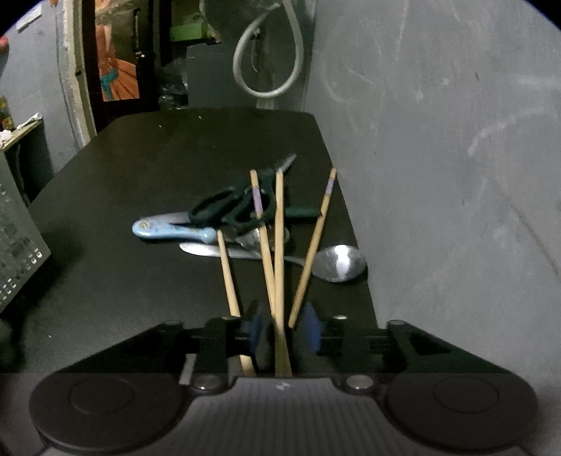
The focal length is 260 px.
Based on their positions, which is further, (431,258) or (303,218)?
(303,218)

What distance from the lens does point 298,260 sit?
0.757ft

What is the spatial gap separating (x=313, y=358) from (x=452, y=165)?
0.150 m

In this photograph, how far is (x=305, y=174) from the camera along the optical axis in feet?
1.115

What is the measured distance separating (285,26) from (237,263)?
0.672 metres

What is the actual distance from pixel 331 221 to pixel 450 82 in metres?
0.193

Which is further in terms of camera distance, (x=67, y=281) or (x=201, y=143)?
(x=201, y=143)

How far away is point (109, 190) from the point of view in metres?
0.288

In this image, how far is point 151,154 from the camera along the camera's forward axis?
1.174 ft

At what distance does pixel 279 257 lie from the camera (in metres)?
0.208

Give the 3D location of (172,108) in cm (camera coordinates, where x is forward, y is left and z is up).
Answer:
(146.6, 75.1, 90.6)

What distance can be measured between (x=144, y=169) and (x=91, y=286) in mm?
200

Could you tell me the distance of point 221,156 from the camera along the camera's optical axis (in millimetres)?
357

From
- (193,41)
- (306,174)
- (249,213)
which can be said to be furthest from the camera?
(193,41)

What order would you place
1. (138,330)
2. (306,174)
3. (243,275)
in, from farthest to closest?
(306,174), (243,275), (138,330)

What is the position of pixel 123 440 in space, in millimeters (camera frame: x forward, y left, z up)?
(31, 30, -37)

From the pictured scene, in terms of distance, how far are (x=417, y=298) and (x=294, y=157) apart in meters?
0.281

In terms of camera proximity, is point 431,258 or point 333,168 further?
point 333,168

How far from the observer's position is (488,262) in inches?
3.39

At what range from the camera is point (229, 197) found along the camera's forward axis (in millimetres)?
271

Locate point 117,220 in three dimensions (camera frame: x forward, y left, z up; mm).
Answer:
(251, 190, 26)

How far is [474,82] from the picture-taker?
0.080 meters

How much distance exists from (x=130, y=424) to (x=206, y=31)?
214.3cm
